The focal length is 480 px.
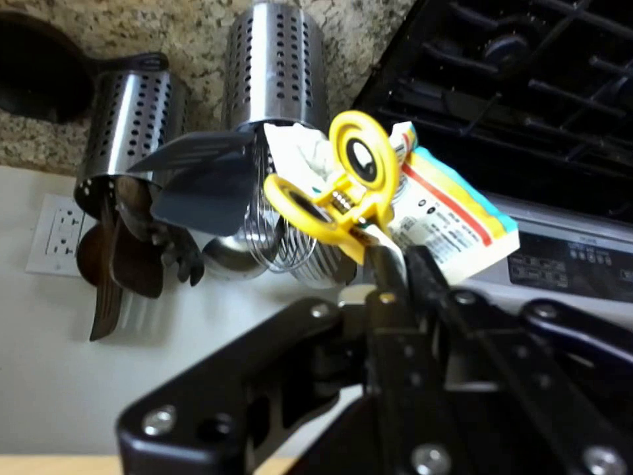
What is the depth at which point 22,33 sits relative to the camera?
553mm

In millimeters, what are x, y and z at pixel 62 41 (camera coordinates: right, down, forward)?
(-300, -233, 571)

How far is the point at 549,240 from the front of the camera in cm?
71.0

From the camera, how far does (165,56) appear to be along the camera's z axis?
0.59m

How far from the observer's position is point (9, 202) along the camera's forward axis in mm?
605

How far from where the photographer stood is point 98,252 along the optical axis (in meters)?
0.56

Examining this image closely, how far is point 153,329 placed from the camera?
0.60 metres

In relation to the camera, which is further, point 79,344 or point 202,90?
point 202,90

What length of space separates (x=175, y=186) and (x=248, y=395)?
36.7 cm

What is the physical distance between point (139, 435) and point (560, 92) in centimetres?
72.4

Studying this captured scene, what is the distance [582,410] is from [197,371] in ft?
0.23

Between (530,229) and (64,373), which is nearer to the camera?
(64,373)

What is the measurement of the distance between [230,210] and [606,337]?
356 millimetres

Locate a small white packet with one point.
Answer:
(448, 211)

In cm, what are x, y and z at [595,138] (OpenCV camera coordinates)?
(43.0, -15.3, 75.2)

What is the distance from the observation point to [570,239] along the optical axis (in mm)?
728

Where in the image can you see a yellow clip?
(366, 158)

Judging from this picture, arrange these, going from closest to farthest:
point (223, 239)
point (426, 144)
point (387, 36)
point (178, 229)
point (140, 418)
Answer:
point (140, 418), point (178, 229), point (223, 239), point (387, 36), point (426, 144)

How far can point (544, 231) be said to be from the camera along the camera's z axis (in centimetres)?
71.3
